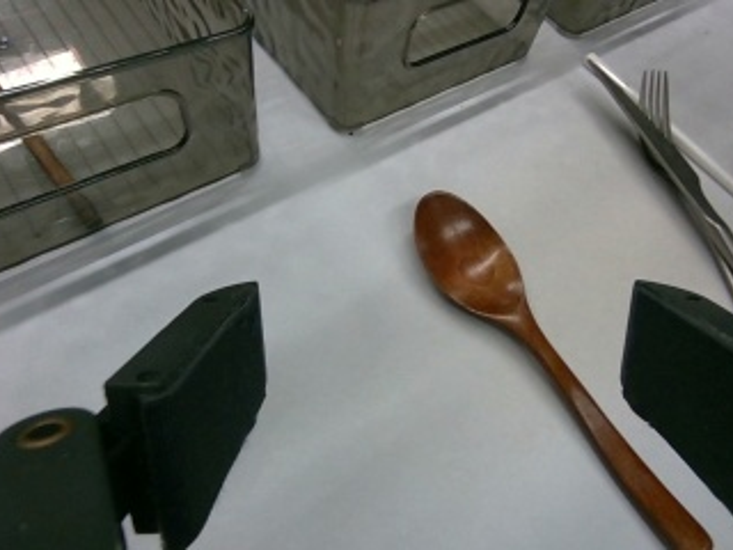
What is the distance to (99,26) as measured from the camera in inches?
11.02

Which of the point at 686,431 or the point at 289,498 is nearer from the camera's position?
the point at 686,431

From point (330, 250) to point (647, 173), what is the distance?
0.636ft

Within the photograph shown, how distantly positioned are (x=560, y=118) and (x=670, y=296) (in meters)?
0.24

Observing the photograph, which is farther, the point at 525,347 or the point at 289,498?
the point at 525,347

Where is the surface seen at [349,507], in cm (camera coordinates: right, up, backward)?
(-0.6, -8.5, -18.1)

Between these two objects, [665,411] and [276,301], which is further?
[276,301]

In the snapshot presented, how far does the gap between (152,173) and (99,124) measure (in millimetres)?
61

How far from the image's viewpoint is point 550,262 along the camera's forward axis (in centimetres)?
24.2

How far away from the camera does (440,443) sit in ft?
0.64

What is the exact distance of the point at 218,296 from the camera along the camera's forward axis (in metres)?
0.09

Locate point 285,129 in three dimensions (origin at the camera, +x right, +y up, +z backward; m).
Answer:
(-0.042, 0.076, -0.263)

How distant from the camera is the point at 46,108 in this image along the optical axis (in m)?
0.16

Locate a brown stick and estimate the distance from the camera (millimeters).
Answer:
[46,159], 232 millimeters

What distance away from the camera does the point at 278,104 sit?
27.1 centimetres

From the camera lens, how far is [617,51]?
33.3cm

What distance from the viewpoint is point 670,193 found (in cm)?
27.4

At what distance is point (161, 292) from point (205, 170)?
0.06m
